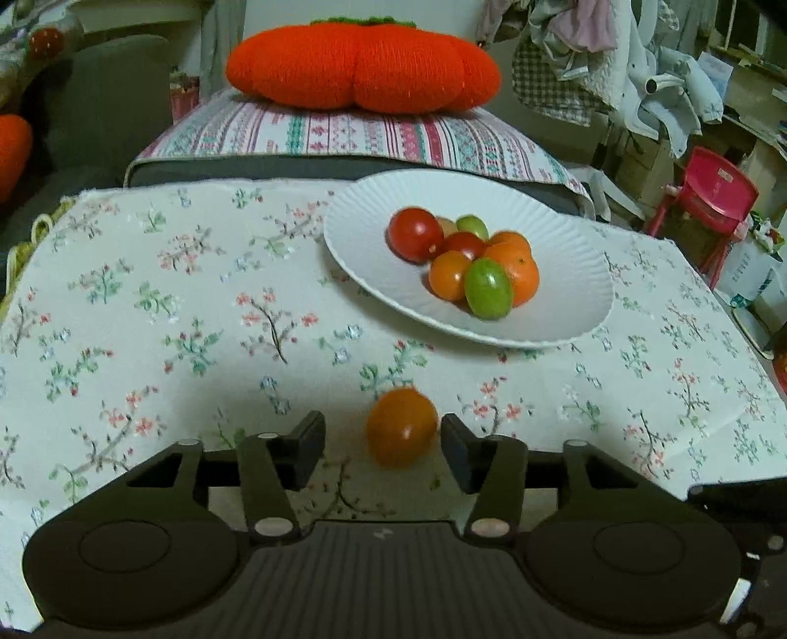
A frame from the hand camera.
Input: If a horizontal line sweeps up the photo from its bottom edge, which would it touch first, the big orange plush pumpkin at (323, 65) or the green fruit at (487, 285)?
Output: The green fruit
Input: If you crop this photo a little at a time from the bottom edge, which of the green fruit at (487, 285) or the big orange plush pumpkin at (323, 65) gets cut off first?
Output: The green fruit
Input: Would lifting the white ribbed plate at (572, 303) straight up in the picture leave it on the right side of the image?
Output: Yes
